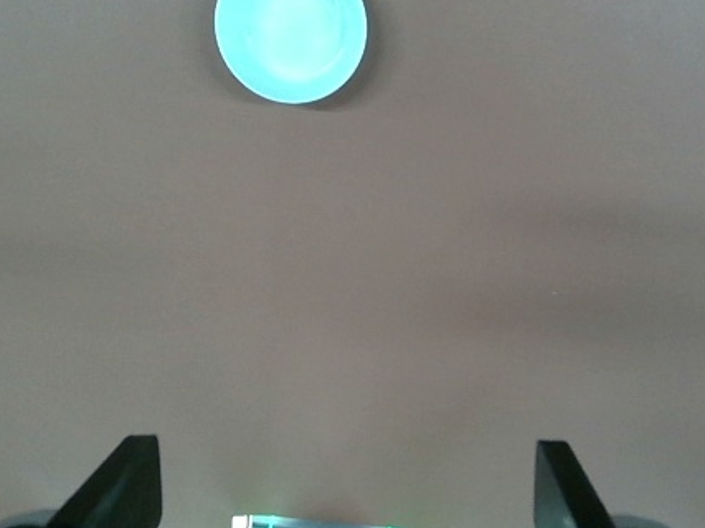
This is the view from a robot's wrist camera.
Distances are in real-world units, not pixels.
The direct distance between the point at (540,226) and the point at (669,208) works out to 12 cm.
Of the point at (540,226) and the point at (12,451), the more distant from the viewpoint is the point at (12,451).
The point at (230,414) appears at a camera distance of 66 cm.
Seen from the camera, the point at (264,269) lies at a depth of 61 cm.
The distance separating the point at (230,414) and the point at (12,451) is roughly 23 cm.
